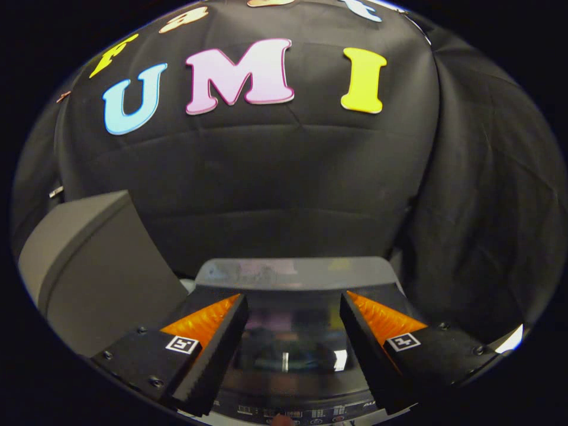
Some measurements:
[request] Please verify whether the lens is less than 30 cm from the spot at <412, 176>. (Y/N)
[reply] N
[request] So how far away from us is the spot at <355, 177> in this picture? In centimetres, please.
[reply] 51.5 cm
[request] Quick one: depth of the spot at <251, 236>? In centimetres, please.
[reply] 63.1 cm
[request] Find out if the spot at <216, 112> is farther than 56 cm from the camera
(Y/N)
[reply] N
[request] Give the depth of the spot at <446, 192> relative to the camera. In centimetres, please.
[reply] 50.1 cm
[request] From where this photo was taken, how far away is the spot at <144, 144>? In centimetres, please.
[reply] 42.5 cm
